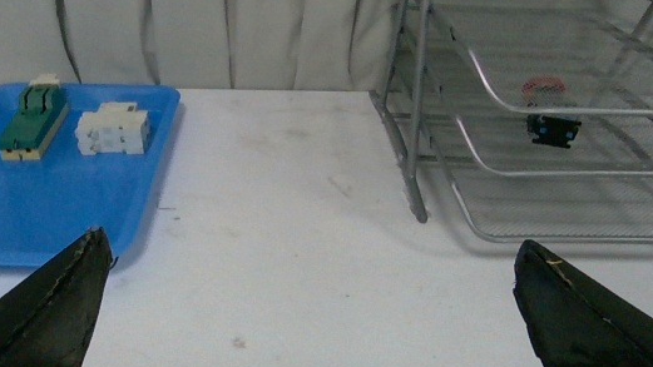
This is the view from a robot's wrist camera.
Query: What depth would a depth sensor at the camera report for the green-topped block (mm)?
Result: ~591mm
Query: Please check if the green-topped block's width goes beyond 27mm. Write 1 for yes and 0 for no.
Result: 1
